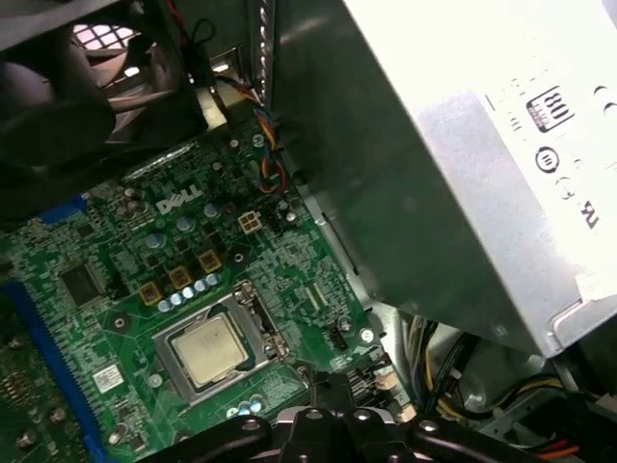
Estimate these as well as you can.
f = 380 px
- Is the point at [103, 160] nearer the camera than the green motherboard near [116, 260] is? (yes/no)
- yes
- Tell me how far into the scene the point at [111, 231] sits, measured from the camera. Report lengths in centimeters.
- 22 cm
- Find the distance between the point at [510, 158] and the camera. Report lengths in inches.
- 4 in
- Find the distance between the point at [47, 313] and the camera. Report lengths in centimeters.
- 21 cm
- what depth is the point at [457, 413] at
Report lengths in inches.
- 9 in
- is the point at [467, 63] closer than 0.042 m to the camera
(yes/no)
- no
